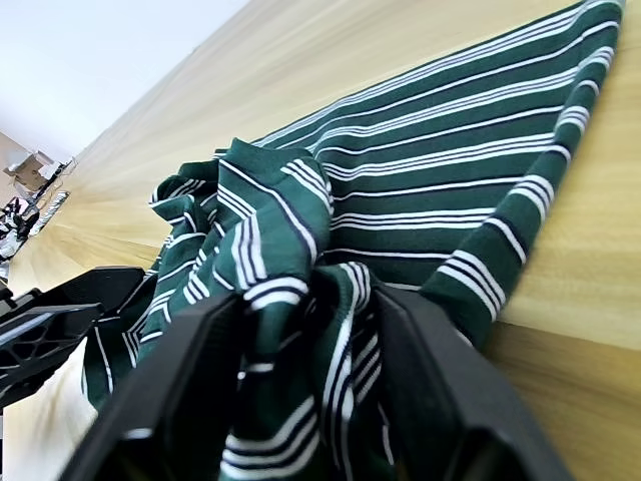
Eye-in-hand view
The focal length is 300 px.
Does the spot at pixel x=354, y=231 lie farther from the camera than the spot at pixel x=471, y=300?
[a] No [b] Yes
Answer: [b]
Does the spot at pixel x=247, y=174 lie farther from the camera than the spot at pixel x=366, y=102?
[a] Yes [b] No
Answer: [b]
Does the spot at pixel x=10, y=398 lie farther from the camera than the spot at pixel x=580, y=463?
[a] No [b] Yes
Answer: [b]
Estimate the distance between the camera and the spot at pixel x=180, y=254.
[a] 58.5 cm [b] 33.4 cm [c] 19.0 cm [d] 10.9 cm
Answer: [c]
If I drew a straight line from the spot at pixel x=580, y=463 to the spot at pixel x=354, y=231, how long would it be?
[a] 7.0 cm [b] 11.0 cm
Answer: [b]
